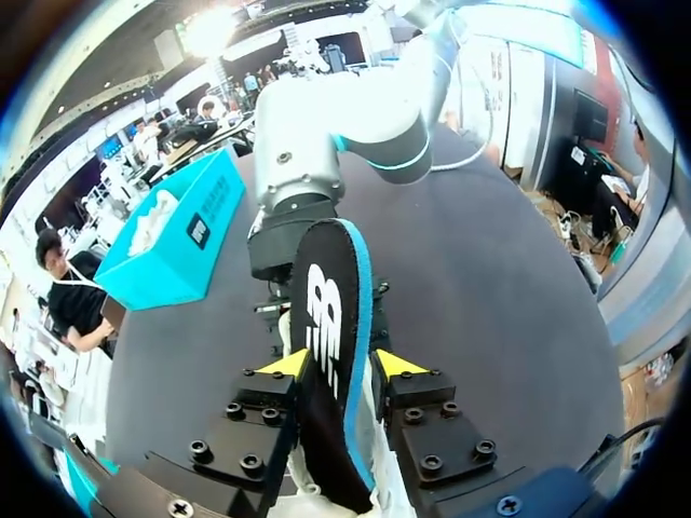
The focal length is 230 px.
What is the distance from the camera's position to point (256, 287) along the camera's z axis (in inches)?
13.43

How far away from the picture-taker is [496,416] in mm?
162

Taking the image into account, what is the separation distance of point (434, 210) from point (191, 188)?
0.447m

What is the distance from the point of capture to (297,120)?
0.207m

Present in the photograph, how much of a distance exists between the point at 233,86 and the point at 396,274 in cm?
545.6

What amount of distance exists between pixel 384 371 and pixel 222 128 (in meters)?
2.156

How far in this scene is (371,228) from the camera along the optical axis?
14.53 inches

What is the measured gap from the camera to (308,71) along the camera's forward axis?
242.4cm

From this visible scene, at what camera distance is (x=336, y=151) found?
229 millimetres

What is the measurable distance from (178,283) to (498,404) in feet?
1.566

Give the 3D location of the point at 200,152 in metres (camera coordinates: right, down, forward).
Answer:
(-1.187, -0.925, 1.455)

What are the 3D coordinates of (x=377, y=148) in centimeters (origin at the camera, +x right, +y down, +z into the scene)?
(3.8, -12.9, 23.0)

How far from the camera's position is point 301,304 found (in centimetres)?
13.2

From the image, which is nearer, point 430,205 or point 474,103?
point 430,205

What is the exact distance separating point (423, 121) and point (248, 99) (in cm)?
500.8

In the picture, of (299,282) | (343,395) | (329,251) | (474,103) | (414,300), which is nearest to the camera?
(343,395)

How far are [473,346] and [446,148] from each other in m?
0.503

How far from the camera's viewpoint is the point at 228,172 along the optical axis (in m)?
0.484

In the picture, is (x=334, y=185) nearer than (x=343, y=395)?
No

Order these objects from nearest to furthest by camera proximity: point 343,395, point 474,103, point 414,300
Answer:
1. point 343,395
2. point 414,300
3. point 474,103

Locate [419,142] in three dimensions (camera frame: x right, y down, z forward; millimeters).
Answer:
(91, -145, 235)

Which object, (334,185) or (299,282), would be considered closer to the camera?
(299,282)

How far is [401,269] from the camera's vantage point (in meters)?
0.308
